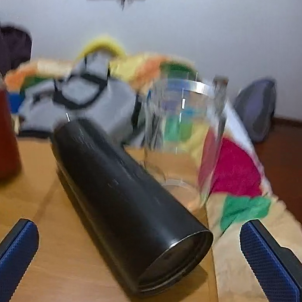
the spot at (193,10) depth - 142 centimetres
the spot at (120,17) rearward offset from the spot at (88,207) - 129 centimetres
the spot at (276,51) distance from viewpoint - 153 centimetres
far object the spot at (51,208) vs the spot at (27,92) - The spot at (27,92)
